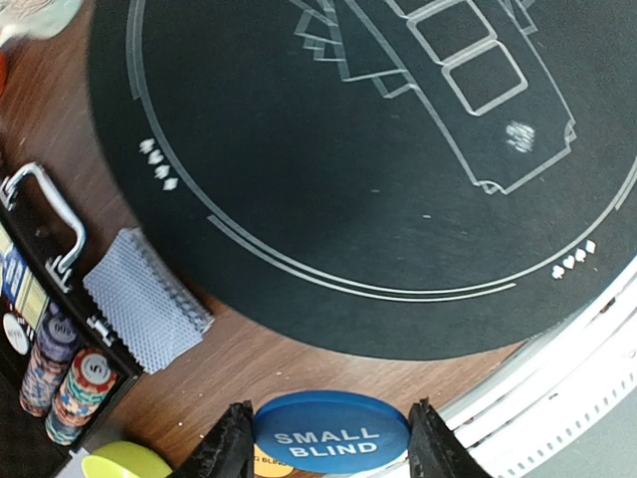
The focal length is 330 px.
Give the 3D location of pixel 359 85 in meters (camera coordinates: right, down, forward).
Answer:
(0.018, -0.094, 0.177)

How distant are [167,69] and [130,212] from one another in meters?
0.103

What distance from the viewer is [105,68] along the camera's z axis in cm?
18.5

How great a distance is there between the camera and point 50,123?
0.200 m

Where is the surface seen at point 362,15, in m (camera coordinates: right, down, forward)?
(0.021, -0.139, 0.166)

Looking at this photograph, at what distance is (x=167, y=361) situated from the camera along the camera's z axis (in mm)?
204

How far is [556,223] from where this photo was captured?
7.23 inches

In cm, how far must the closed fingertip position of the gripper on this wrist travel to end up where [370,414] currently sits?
1.6

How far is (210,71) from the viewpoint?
18.1 centimetres

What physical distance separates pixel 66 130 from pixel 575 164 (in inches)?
14.77

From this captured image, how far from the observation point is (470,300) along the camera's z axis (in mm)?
201

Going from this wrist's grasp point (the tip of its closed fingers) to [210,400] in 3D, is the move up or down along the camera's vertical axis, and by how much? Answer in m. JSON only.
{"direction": "down", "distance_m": 0.072}

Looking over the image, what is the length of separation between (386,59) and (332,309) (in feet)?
0.514

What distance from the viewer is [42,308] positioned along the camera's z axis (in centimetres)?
21.3

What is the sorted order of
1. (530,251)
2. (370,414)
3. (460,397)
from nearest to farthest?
(370,414), (530,251), (460,397)

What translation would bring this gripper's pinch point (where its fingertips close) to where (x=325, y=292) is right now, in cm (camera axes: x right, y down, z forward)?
(-0.2, -2.5, 11.5)

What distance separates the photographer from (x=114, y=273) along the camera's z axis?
0.193 metres

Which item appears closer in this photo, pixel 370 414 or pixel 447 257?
pixel 370 414

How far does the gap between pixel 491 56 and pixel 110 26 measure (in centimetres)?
26.7

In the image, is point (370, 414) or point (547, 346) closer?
point (370, 414)

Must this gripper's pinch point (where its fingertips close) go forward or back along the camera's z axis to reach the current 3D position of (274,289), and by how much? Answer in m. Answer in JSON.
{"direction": "forward", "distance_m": 0.118}

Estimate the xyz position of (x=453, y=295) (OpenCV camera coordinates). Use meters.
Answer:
(0.080, 0.030, 0.201)

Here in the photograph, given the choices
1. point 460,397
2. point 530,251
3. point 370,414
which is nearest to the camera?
point 370,414

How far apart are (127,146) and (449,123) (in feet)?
0.692

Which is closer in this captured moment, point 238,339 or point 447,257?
point 447,257

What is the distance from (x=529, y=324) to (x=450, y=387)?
7.3 cm

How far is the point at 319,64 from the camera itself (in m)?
0.176
